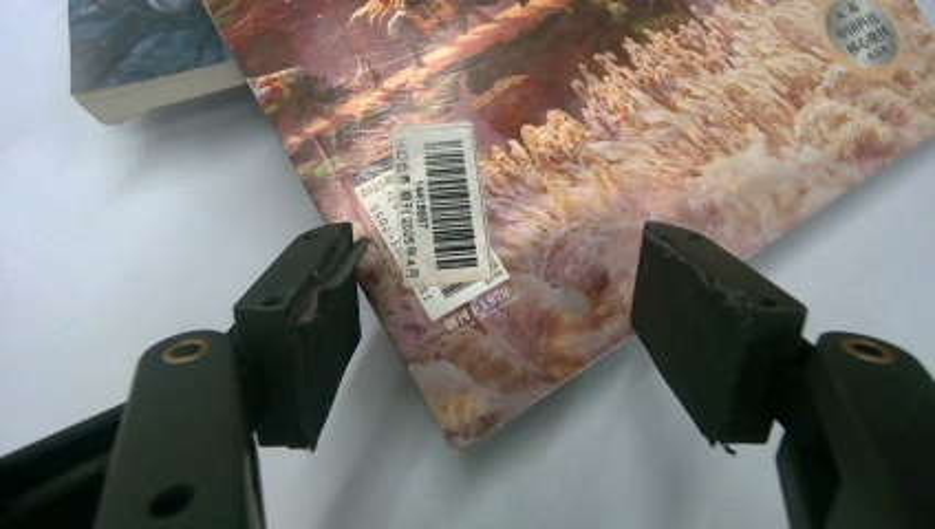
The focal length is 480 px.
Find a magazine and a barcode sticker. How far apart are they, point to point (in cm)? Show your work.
Magazine: at (700, 115), depth: about 12.2 cm
Barcode sticker: at (439, 195), depth: about 10.4 cm
Difference across the image: about 7.0 cm
Depth difference = 12.2 - 10.4 = 1.8 cm
Straight-line distance = sqrt(difference across the image^2 + depth difference^2) = sqrt(7.0^2 + 1.8^2) = 7.2 cm
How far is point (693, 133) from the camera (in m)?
0.120
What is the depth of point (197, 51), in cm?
12.7
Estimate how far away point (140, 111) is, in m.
0.130
